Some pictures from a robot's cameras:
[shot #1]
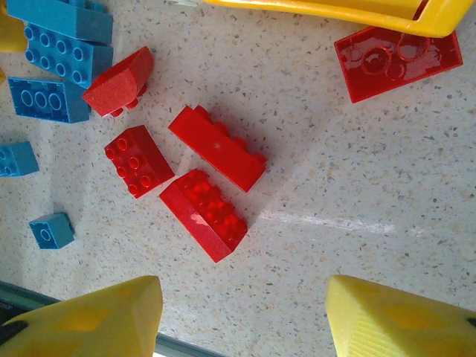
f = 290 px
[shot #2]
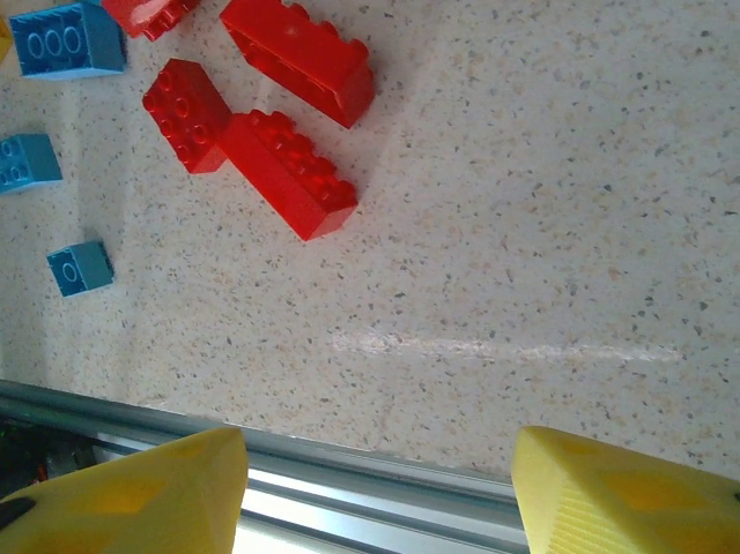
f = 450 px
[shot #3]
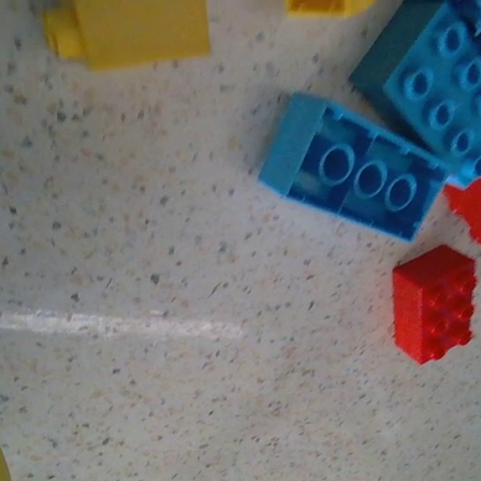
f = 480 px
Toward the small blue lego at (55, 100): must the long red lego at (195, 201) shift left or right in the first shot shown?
left
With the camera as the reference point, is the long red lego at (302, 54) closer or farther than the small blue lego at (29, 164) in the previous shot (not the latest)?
closer
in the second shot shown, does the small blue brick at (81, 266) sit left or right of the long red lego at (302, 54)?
left
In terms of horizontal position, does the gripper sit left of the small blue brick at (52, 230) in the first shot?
no
